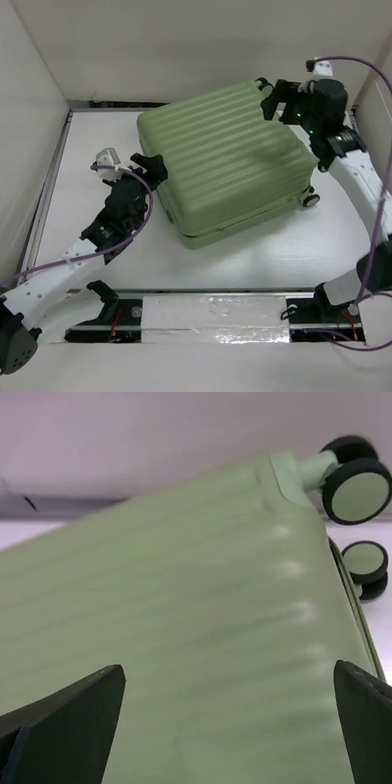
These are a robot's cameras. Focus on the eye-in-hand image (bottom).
Prompt: From the tips of the fingers, how far forward along the approach axis is the wheels @ [358, 486]? (Unit: inches)
Response: 8.6

Prompt: To center the gripper on the wheels @ [358, 486], go left or right?
Response: right

